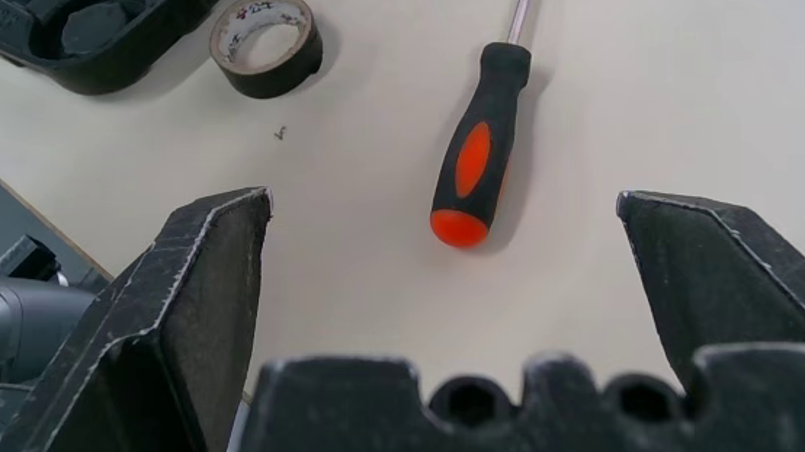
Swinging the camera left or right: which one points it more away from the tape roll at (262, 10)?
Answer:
right
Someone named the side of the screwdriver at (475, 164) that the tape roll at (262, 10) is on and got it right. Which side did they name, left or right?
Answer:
left
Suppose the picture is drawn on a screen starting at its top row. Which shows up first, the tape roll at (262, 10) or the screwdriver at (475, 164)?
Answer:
the tape roll
